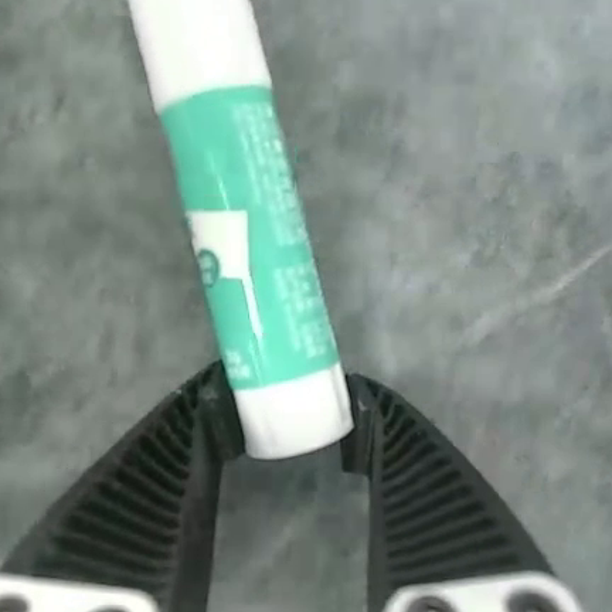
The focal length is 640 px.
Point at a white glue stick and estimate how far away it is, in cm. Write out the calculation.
Pixel: (193, 17)
Edges: (188, 216), (295, 188)
Size in pixels = √((295 - 188)² + (216 - 188)²) = 111 px
True size ≈ 1.9 cm
Depth = focal length × true size / size in pixels = 640 × 1.9 / 111 = 11.0 cm
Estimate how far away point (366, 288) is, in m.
0.126
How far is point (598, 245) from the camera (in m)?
0.133
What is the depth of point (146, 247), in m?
0.119
